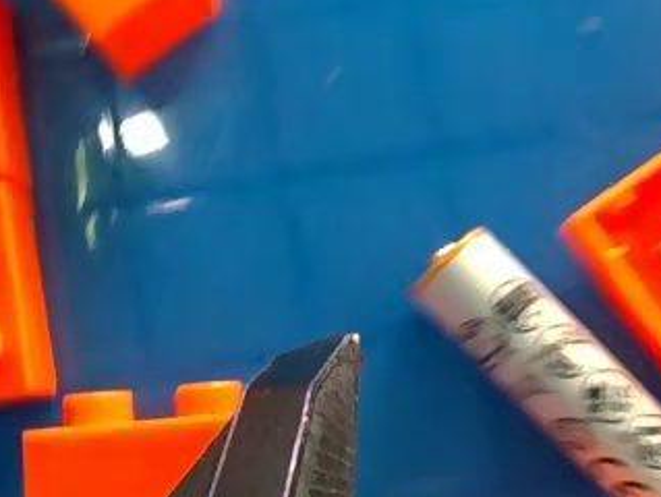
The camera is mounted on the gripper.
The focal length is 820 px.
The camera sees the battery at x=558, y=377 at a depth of 4 inches.
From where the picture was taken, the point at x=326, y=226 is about 5 inches away.
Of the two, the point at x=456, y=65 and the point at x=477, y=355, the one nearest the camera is the point at x=477, y=355.
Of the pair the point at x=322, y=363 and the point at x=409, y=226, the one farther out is the point at x=409, y=226.
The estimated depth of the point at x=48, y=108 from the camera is 6 inches.
